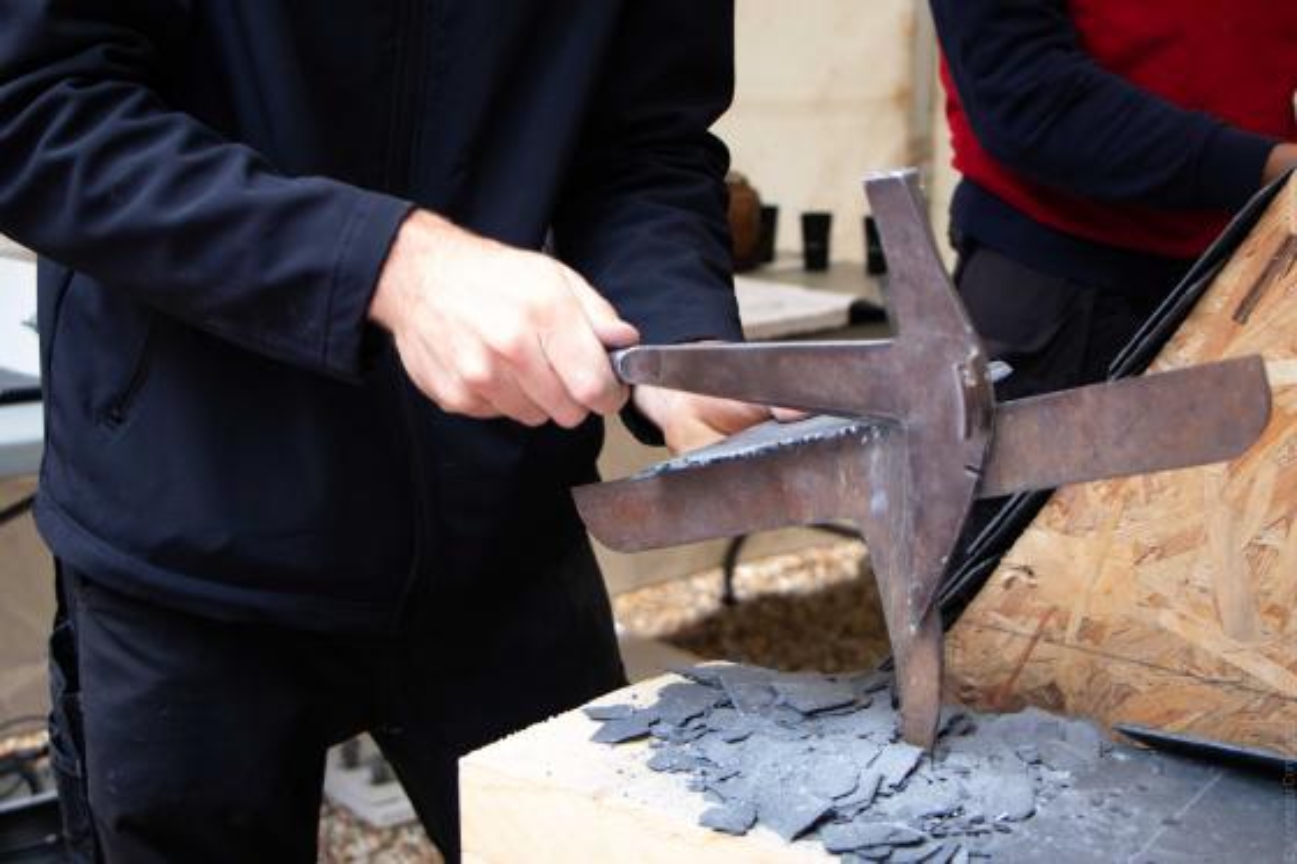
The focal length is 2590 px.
**depth of the black trousers at pixel (297, 696)**
~1.61 meters

**What's the metal cross-shaped object at pixel (909, 443)'s width?**
~0.36 meters

**Using depth, how far is the metal cross-shaped object at pixel (909, 443) from the slate fragment at pixel (867, 835)?**
~0.20 meters

